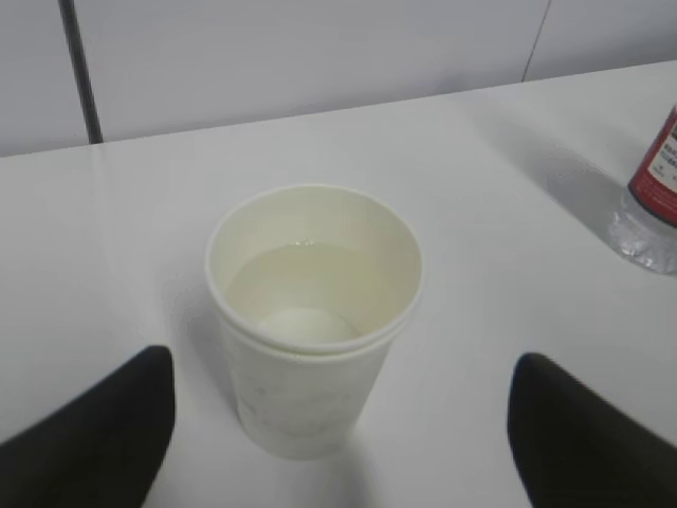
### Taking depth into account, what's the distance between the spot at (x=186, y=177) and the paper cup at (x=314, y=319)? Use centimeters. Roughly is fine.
14 cm

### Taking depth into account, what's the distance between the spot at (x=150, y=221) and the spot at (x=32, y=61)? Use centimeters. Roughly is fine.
12 cm

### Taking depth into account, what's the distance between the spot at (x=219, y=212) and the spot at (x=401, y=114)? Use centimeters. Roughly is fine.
19 cm

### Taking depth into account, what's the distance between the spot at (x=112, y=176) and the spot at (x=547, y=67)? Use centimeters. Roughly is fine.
42 cm

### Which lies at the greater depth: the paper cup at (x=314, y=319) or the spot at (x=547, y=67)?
The spot at (x=547, y=67)

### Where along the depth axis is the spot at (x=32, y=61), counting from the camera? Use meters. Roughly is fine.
0.31 m

